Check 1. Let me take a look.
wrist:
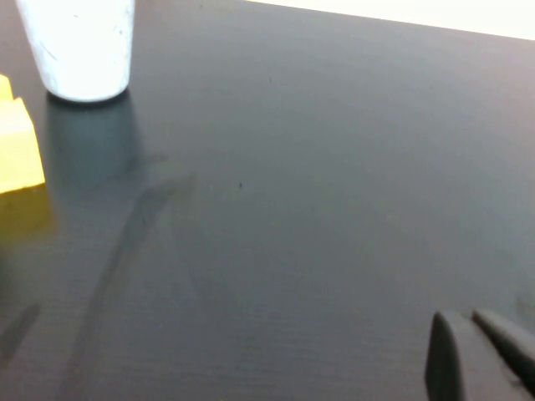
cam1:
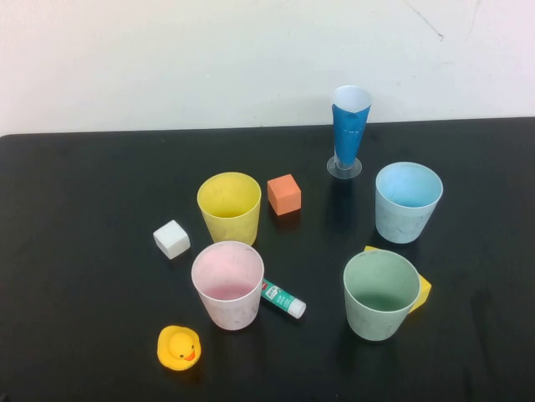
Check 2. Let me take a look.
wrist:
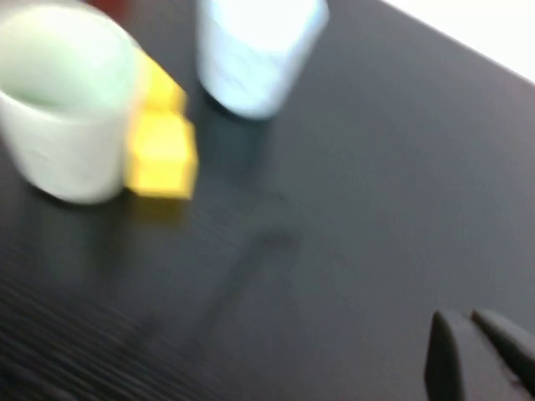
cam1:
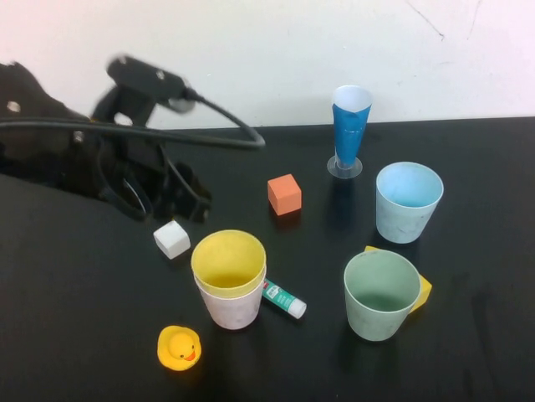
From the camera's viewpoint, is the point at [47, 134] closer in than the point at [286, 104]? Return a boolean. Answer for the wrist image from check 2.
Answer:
True
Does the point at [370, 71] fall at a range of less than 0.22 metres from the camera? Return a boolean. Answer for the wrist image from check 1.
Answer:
False
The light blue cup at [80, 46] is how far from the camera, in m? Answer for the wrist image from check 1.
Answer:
0.331 metres
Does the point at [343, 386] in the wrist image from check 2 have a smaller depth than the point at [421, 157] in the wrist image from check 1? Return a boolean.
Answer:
True
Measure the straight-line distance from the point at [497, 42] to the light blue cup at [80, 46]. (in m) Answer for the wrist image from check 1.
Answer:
0.436 metres
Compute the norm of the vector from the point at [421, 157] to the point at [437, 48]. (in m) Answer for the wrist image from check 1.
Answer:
0.211 metres
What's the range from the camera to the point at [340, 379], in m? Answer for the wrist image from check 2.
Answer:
0.304 metres
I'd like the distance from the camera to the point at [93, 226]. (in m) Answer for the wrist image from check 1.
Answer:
0.267 metres
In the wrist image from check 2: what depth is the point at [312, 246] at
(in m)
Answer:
0.350 metres
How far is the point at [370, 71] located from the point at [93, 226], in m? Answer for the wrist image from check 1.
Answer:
0.297 metres
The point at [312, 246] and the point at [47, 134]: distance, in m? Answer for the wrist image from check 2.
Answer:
0.182 metres
